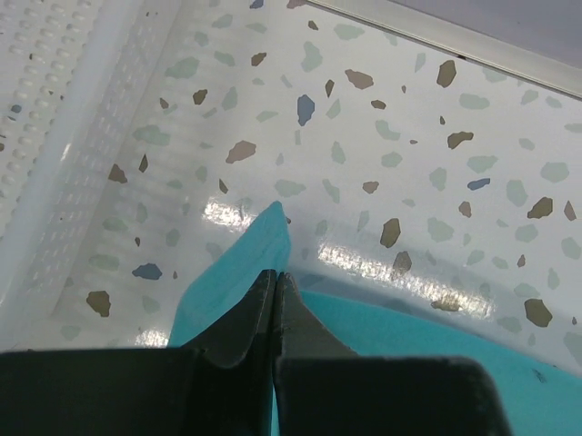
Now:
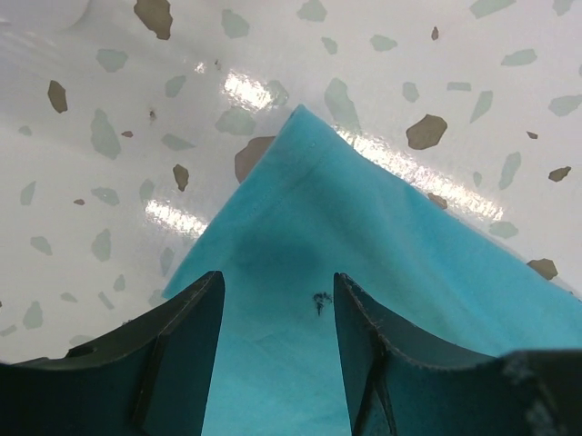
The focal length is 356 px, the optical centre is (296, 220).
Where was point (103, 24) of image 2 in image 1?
[66, 310]
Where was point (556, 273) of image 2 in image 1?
out of view
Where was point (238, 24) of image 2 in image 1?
[152, 304]
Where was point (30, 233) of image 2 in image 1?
out of view
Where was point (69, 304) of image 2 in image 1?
out of view
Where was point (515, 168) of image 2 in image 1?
hidden
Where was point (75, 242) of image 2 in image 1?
out of view
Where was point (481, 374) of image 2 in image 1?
on the gripper
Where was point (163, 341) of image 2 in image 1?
on the gripper
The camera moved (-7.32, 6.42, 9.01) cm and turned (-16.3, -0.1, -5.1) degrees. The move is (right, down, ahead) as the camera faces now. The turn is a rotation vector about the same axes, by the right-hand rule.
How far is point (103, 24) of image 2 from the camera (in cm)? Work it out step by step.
In image 1: (66, 310)
Lens distortion: small
Corrected for the turn = (66, 310) rotated by (16.3, 0.1, 5.1) degrees = (69, 187)
Shift in y = 187 - 24 = 163 px
Pixels from centre = 187 - 220 = -33 px
Depth = (focal length * move down - pixels from centre * move ahead) / shift = (356 * 6.42 - (-33) * 9.01) / 163 = (2285.52 - (-297.33)) / 163 = 2582.85 / 163 = 15.8 cm
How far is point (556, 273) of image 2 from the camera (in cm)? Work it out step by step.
In image 1: out of view, so can't triangulate
Depth by eye ≈ 17.7 cm
